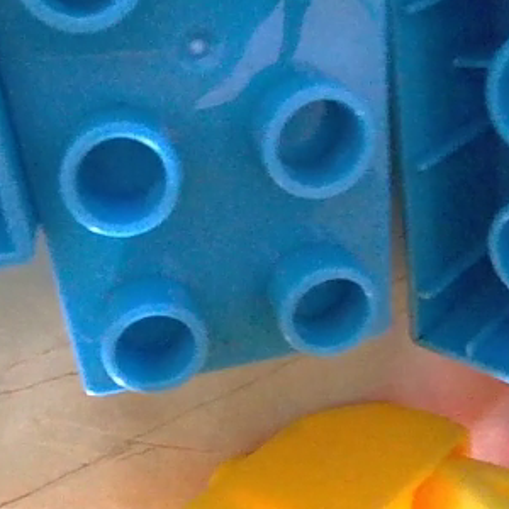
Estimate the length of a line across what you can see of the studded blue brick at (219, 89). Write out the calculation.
Actual size: about 2.9 cm
Endpoints: (12, 114), (381, 70)
Size in the image = sqrt((381 - 12)^2 + (114 - 70)^2) = 372 px
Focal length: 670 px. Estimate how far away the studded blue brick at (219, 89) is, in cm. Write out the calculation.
Depth = focal length * actual size / size in the image = 670 * 2.9 / 372 = 5.2 cm
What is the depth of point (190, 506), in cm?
8.4
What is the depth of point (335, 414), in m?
0.095
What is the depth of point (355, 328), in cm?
6.1
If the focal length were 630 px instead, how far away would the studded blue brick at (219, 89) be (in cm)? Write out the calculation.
Depth = focal length * actual size / size in the image = 630 * 2.9 / 372 = 4.9 cm
